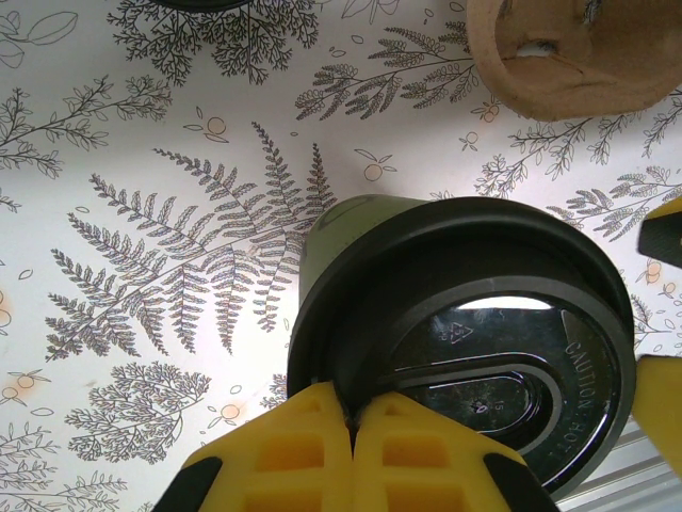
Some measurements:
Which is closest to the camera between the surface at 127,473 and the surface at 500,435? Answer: the surface at 500,435
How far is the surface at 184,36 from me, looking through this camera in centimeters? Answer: 16.8 centimeters
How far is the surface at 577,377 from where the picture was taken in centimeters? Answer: 9.4 centimeters
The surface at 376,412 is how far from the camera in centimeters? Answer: 7.8 centimeters
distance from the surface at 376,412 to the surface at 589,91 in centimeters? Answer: 15.5 centimeters
